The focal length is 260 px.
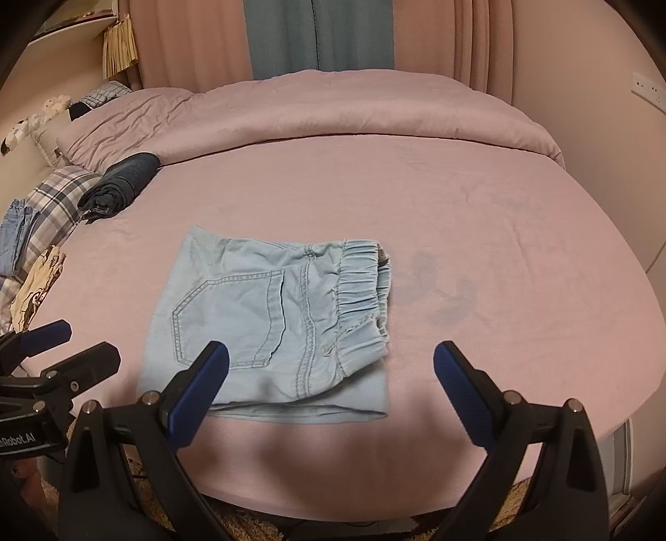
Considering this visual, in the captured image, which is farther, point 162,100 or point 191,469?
point 162,100

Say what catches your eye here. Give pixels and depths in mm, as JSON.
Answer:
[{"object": "pink bed", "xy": [478, 217], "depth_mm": 318}]

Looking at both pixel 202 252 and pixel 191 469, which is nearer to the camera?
pixel 191 469

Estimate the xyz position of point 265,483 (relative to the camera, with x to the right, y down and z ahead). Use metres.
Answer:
(-0.050, 0.154, 0.134)

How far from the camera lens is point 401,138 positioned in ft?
1.721

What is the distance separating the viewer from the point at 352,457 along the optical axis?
0.148 meters

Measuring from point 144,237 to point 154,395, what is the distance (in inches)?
15.88

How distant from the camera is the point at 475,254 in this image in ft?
0.883

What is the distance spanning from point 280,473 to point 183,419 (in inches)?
4.78

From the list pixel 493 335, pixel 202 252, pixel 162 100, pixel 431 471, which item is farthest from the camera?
pixel 162 100

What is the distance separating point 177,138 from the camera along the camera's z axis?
55.2 centimetres

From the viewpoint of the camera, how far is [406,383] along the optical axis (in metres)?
0.183

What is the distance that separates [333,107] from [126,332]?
615 mm

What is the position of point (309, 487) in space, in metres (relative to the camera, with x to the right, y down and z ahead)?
(-0.018, 0.152, 0.133)

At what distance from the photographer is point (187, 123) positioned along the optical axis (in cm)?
66.5

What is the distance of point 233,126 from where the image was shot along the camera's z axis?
1.768 ft

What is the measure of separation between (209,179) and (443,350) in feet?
1.711

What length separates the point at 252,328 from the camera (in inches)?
8.51
